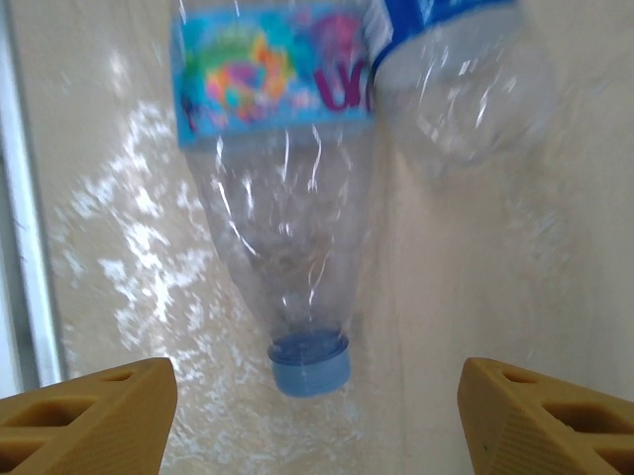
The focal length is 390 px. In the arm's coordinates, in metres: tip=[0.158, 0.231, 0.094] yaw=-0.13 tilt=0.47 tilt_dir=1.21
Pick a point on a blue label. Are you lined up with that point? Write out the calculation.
Blue label: at (264, 68)
Going straight down, the gripper lands at: (299, 316)
Offset right in the picture ≈ -0.013 m
Offset up in the picture ≈ 0.087 m
Picture right, in the arm's axes = (cos(yaw), sin(yaw)) = (cos(-0.13), sin(-0.13)) = (0.992, -0.130)
Picture up, in the arm's axes = (-sin(yaw), cos(yaw)) = (0.130, 0.992)
Move = offset right × picture right + offset up × picture up = -0.013 × (0.992, -0.130) + 0.087 × (0.130, 0.992) = (-0.002, 0.088) m
New position = tip + move = (0.158, 0.231) + (-0.002, 0.088) = (0.156, 0.319) m
Length of the move = √((-0.002)² + 0.088²) = 0.088 m
Lined up (within 0.02 m)? 0.088 ≥ 0.02, so no
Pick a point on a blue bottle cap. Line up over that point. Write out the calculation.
Blue bottle cap: at (311, 360)
Going straight down, the gripper lands at: (299, 316)
Offset right in the picture ≈ 0.004 m
Offset up in the picture ≈ -0.014 m
Picture right, in the arm's axes = (cos(yaw), sin(yaw)) = (cos(-0.13), sin(-0.13)) = (0.992, -0.130)
Picture up, in the arm's axes = (-sin(yaw), cos(yaw)) = (0.130, 0.992)
Move = offset right × picture right + offset up × picture up = 0.004 × (0.992, -0.130) + (-0.014) × (0.130, 0.992) = (0.002, -0.014) m
New position = tip + move = (0.158, 0.231) + (0.002, -0.014) = (0.160, 0.217) m
Length of the move = √(0.002² + (-0.014)²) = 0.014 m
Lined up already (within 0.02 m)? 0.014 < 0.02, so yes
